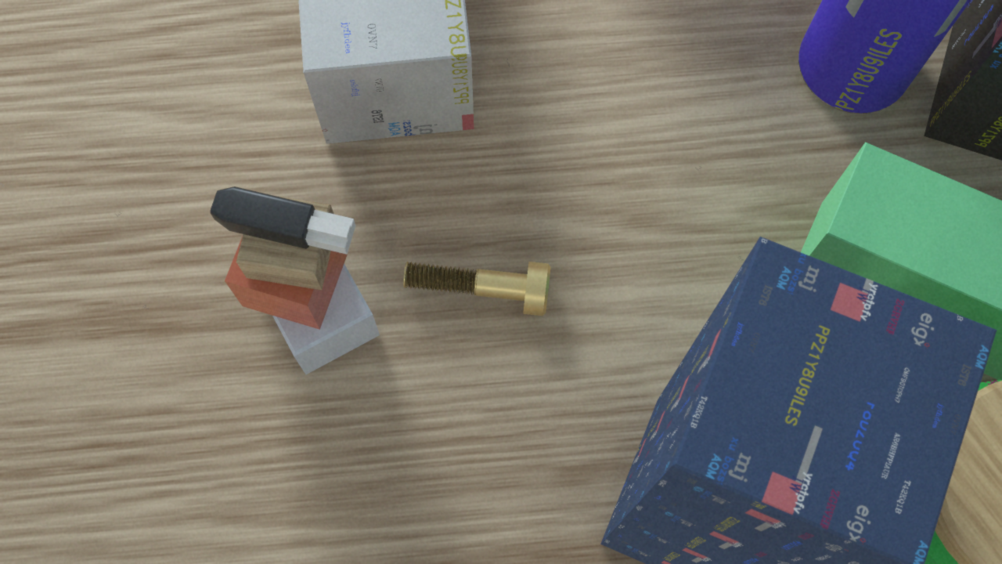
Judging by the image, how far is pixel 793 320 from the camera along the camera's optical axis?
30.3cm

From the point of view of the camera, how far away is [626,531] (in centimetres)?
42.3

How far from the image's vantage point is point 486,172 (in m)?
0.537

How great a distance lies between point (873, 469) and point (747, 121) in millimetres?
283

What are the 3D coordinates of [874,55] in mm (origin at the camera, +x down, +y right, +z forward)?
(-95, 157, 494)

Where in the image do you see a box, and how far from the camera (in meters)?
(804, 424), 0.294 meters

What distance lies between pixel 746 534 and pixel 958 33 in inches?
12.36

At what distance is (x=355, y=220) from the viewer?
529 millimetres

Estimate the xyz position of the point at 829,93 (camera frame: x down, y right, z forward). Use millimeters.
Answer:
(-86, 150, 536)

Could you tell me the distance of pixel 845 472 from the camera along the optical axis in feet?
0.954

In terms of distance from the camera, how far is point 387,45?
1.569 ft

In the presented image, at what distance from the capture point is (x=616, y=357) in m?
0.511

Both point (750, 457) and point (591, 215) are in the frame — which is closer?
point (750, 457)

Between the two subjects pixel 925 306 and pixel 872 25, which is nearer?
pixel 925 306

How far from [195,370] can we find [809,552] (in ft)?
0.947

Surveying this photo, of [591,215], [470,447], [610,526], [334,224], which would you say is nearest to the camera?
[334,224]

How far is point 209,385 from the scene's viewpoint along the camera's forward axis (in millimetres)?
506

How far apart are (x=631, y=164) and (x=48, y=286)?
26.6 cm

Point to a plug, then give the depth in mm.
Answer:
(281, 220), 420 mm
